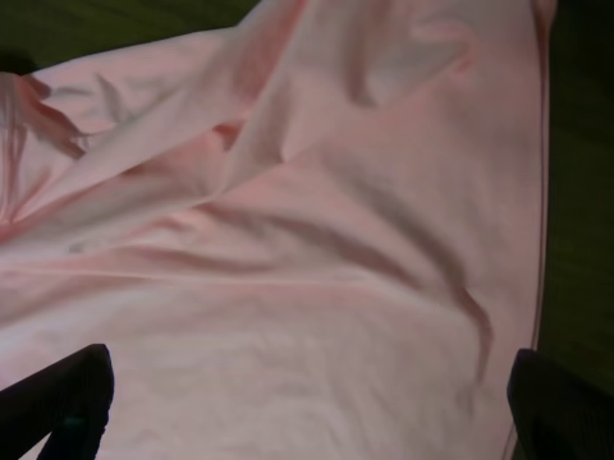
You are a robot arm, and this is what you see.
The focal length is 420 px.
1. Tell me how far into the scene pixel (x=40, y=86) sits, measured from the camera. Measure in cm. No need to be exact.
28 cm
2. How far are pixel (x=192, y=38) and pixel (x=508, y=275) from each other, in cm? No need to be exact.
22 cm
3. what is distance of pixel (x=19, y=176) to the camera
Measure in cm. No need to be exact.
30 cm
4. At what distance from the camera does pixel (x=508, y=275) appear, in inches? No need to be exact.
8 in
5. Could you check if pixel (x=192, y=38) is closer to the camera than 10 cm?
No
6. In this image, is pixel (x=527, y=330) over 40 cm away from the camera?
No
